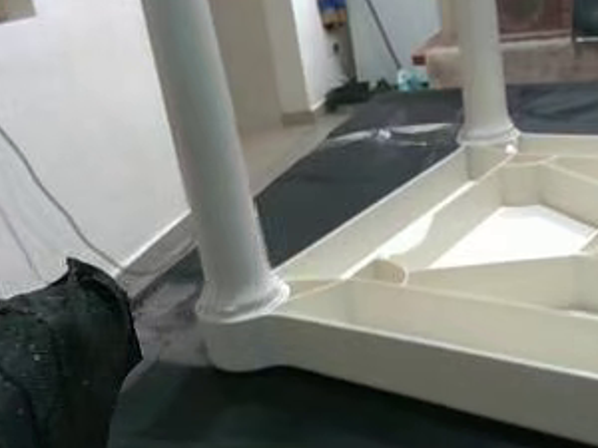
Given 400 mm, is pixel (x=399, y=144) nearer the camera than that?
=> no
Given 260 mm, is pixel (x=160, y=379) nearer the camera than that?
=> no
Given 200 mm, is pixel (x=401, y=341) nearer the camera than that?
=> no
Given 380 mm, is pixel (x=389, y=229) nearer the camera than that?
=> no
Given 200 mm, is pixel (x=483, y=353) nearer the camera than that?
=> no
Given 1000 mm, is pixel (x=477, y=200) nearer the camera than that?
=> yes
